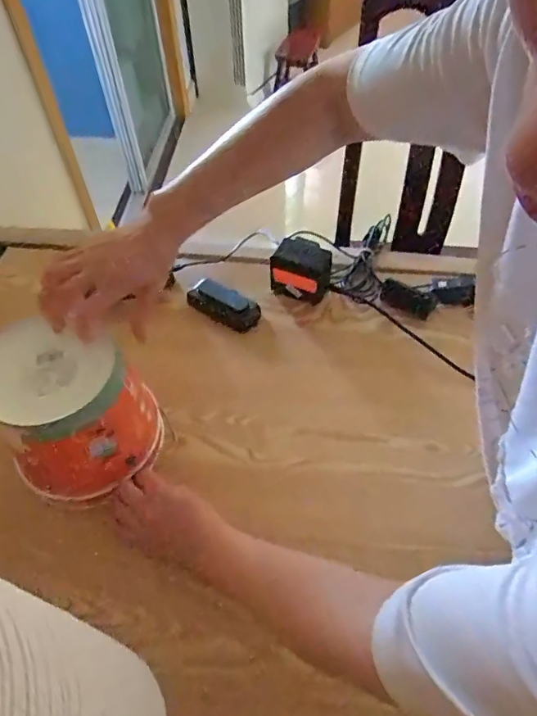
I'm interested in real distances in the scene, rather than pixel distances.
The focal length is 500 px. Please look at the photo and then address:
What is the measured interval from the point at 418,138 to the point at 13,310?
1.951 feet

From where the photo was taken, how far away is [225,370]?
649 mm

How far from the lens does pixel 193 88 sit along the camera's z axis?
8.431ft

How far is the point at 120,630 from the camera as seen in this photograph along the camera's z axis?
0.48m

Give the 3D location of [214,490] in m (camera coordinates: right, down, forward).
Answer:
(-0.061, 0.151, 0.566)

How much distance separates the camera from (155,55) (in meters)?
2.26

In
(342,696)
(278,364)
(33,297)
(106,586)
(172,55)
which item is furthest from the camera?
(172,55)

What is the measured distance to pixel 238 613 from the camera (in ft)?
1.65

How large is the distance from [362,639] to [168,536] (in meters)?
0.22

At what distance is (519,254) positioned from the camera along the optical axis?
1.077 feet

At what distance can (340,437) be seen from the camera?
603mm

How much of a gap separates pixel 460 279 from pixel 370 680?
518 millimetres

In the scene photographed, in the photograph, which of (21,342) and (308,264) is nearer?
(21,342)

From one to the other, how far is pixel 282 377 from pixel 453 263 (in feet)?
1.14

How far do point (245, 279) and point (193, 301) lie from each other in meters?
0.09

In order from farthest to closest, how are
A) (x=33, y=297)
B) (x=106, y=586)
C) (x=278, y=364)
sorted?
(x=33, y=297)
(x=278, y=364)
(x=106, y=586)

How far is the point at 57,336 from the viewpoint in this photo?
0.50 metres

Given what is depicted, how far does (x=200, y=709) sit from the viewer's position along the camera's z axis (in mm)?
445

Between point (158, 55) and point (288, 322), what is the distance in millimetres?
2134

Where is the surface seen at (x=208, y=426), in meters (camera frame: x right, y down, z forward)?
(-0.073, 0.083, 0.599)

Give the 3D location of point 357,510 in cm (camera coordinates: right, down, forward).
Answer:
(10.1, 17.3, 56.3)

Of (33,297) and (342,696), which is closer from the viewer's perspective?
(342,696)

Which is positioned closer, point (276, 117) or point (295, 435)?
point (276, 117)
